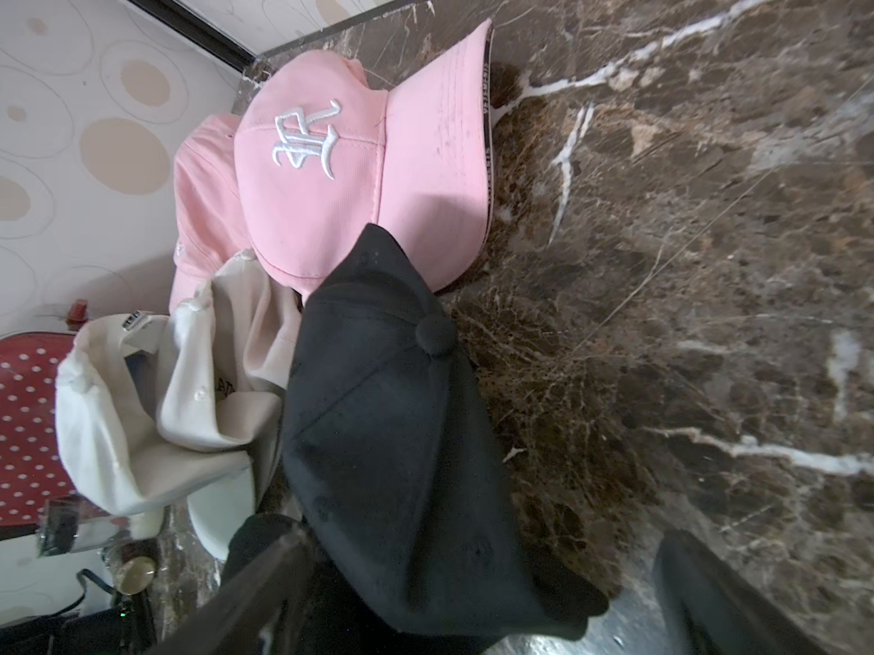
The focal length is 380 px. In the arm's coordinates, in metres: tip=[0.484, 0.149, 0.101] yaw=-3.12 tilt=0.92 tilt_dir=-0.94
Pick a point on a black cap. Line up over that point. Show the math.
Black cap: pixel (391, 450)
Where the gripper would land: (608, 506)
Gap right in the image: about -0.049 m
Gap up in the image: about 0.021 m
Image right, in the arm's axes = (cos(yaw), sin(yaw)) = (cos(-3.12), sin(-3.12)) = (-1.000, -0.022)
Image up, in the arm's axes = (-sin(yaw), cos(yaw)) = (0.022, -1.000)
Move = gap right * image right + gap up * image up = -0.049 * (-1.000, -0.022) + 0.021 * (0.022, -1.000) = (0.049, -0.020) m
New position = tip + move = (0.484, 0.149) + (0.049, -0.020) = (0.533, 0.129) m
Length of the move = sqrt(0.049^2 + (-0.020)^2) = 0.053 m
Lined up before the move (within 0.02 m)? 0.053 >= 0.02, so no
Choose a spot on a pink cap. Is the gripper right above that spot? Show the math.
Pink cap: pixel (349, 156)
Where the gripper would land: (608, 506)
Gap right in the image: about -0.124 m
Gap up in the image: about 0.180 m
Image right, in the arm's axes = (cos(yaw), sin(yaw)) = (cos(-3.12), sin(-3.12)) = (-1.000, -0.022)
Image up, in the arm's axes = (-sin(yaw), cos(yaw)) = (0.022, -1.000)
Move = gap right * image right + gap up * image up = -0.124 * (-1.000, -0.022) + 0.180 * (0.022, -1.000) = (0.128, -0.177) m
New position = tip + move = (0.484, 0.149) + (0.128, -0.177) = (0.612, -0.028) m
Length of the move = sqrt(0.128^2 + (-0.177)^2) = 0.218 m
Lined up (within 0.02 m)? 0.218 >= 0.02, so no
